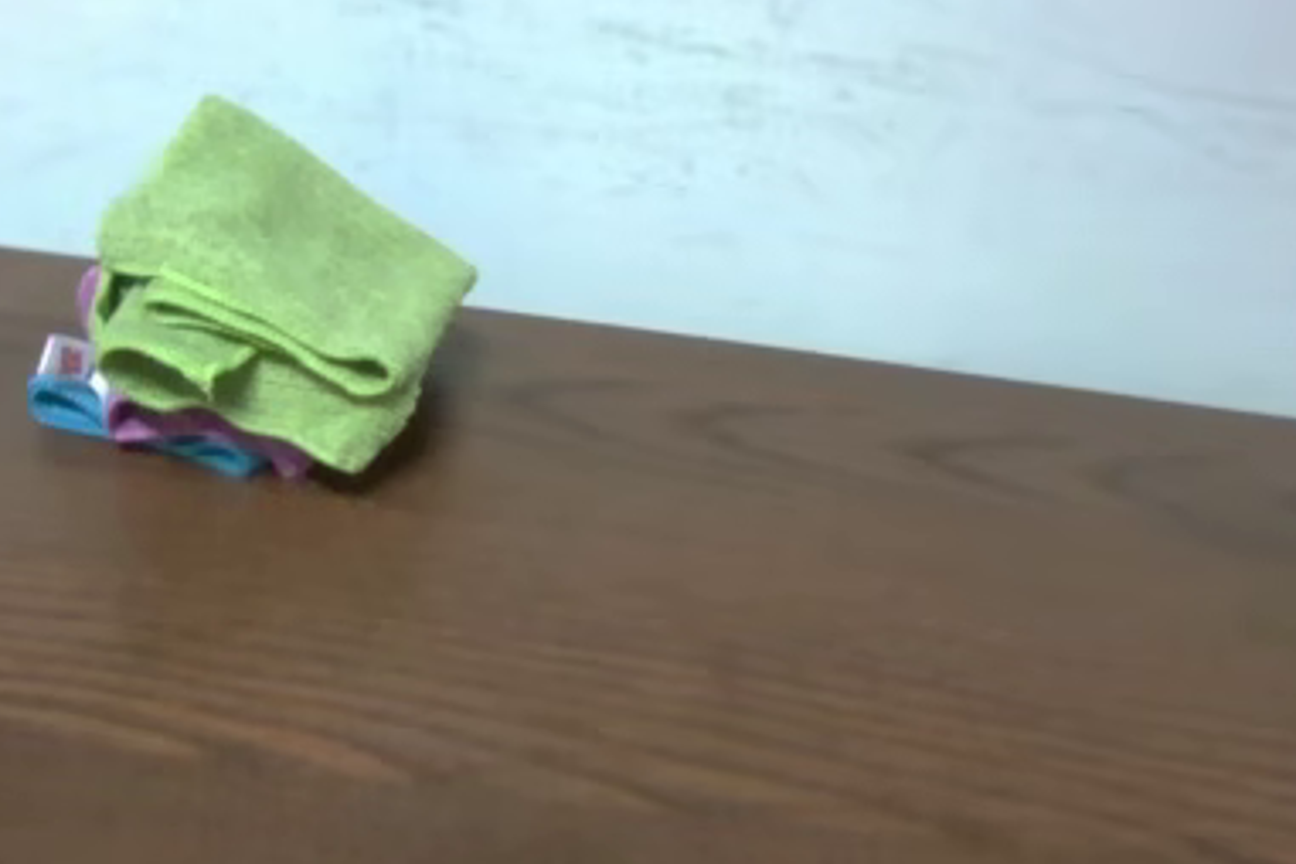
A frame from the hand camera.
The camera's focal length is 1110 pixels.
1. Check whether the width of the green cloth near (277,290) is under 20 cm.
yes
